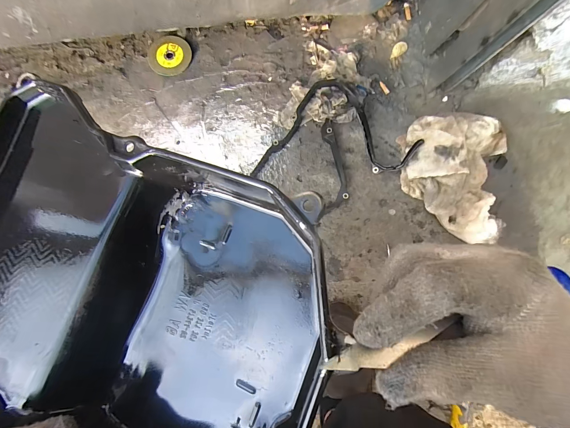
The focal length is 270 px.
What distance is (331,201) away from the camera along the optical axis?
549 millimetres

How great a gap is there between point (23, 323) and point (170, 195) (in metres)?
0.139

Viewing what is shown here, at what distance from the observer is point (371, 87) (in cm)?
60.3

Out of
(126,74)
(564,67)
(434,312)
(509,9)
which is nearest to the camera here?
(434,312)

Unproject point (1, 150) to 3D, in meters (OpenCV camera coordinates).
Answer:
(-0.232, -0.052, 0.221)

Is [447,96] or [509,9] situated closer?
[509,9]

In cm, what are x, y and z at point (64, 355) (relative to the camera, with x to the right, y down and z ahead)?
(-16.0, 10.3, 19.6)

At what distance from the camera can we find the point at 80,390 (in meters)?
0.201

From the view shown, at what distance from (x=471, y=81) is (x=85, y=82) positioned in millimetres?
852

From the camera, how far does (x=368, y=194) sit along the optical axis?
1.797 ft

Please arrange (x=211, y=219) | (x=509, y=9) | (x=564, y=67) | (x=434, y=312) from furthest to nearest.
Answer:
(x=564, y=67) > (x=509, y=9) > (x=211, y=219) > (x=434, y=312)

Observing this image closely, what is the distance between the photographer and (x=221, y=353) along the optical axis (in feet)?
0.687

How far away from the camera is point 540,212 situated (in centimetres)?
54.4

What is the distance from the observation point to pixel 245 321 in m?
0.213

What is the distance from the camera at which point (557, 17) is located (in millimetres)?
371

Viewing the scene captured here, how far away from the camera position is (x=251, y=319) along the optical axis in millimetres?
212

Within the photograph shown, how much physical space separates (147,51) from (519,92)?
82.0 cm

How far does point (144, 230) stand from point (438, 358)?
0.703 ft

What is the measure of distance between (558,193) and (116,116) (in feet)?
3.093

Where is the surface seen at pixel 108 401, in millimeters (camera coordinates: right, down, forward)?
(-139, 147, 212)

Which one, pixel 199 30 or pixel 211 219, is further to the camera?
pixel 199 30

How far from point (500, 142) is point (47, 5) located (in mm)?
851

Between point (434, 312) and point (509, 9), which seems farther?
point (509, 9)
